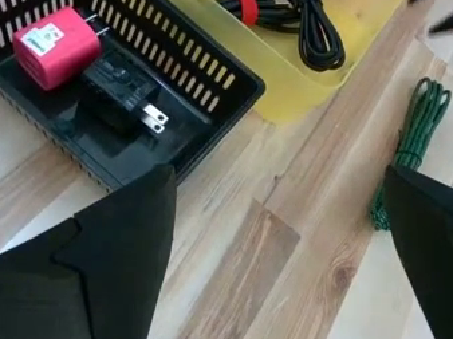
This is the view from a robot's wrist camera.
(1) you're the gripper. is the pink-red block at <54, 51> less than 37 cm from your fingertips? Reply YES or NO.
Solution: YES
